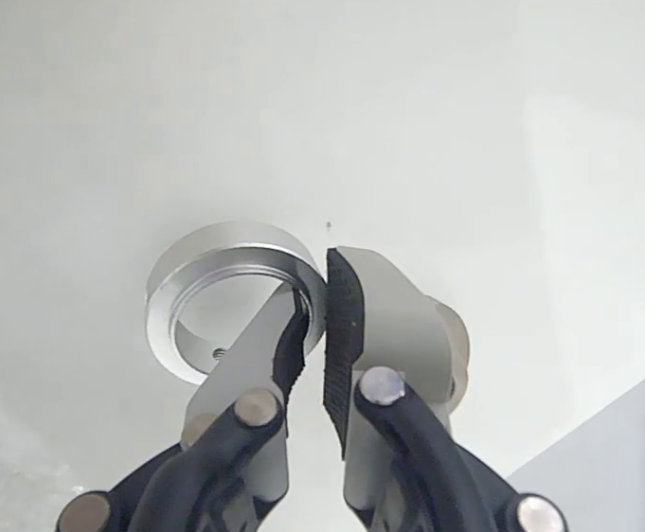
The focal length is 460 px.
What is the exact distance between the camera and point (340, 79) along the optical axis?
13.7 cm

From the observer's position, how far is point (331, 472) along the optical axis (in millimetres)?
180

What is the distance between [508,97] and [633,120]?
0.067 metres

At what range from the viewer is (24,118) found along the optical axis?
11.1 centimetres

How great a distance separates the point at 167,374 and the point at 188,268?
0.051 m

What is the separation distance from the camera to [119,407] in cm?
14.1

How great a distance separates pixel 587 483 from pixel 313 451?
152.8cm

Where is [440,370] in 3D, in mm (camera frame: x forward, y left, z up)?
(93, -23, -22)

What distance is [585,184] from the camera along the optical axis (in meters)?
0.183

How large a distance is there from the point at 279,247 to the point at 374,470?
55 millimetres

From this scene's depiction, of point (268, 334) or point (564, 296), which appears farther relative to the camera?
point (564, 296)

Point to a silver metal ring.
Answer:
[194,290]

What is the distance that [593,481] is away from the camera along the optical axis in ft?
4.411

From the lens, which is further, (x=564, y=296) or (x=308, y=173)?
(x=564, y=296)

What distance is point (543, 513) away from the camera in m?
0.068

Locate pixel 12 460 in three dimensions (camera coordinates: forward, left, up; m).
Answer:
(0.134, 0.093, -0.059)

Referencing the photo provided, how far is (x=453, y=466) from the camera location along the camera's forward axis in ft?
0.236

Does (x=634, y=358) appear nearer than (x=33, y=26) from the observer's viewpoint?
No
